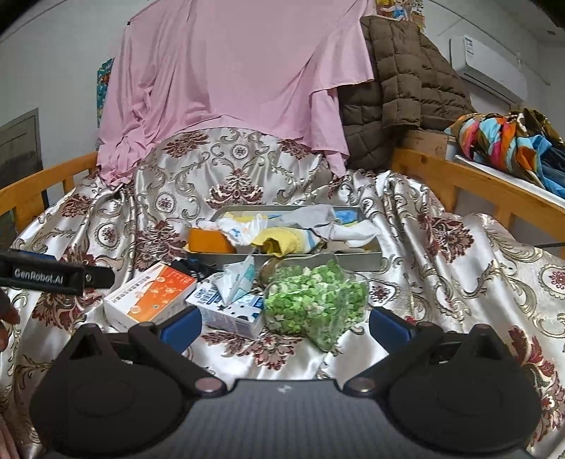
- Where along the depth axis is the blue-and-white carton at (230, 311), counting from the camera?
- 0.340 meters
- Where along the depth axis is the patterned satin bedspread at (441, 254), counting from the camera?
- 0.389 meters
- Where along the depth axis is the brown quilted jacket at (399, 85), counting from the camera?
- 0.666 meters
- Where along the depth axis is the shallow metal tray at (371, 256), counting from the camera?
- 0.427 meters
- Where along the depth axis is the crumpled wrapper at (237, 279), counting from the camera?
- 0.356 meters
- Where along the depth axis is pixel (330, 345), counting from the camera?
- 0.312 meters
